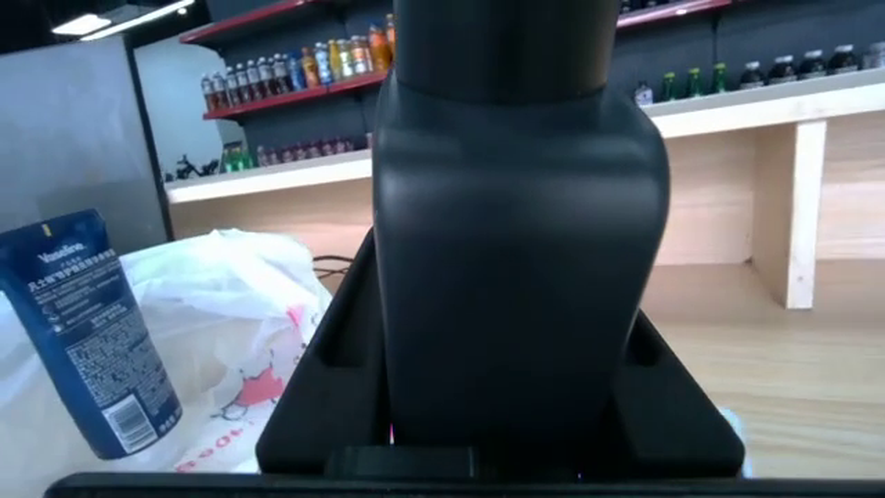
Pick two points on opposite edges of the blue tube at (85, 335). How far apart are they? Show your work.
Physical size ≈ 17.1 cm
Edges: (38, 223), (134, 452)
Size in pixels = √((134 − 38)² + (452 − 223)²) = 248 px
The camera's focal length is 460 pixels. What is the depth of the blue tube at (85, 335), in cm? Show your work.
Distance from the camera = focal length × physical size / size in pixels = 460 × 17.1 / 248 = 31.7 cm
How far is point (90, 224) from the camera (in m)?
0.332
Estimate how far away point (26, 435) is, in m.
0.343
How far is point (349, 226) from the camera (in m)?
0.643
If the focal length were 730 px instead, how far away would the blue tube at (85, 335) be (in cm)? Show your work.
Distance from the camera = focal length × physical size / size in pixels = 730 × 17.1 / 248 = 50.3 cm
